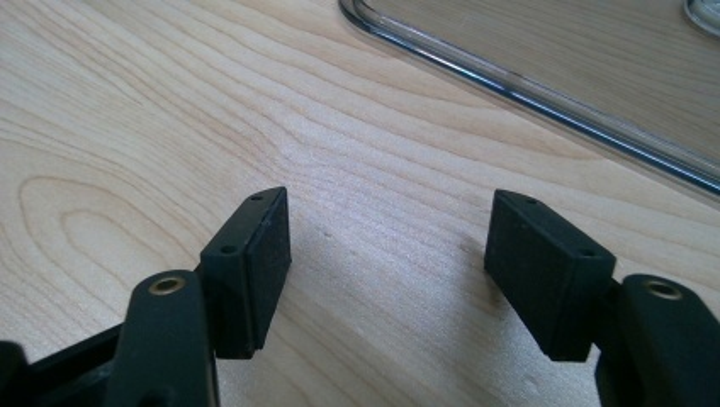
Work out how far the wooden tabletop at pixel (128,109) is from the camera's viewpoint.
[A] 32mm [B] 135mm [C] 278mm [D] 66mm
[B]
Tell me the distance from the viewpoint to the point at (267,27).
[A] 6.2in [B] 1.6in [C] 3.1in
[A]
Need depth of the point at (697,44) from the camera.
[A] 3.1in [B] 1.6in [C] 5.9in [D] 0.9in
[C]
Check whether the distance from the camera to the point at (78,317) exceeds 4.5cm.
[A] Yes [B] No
[A]
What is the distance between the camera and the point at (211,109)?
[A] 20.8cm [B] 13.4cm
[B]
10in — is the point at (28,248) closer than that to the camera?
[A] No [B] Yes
[B]
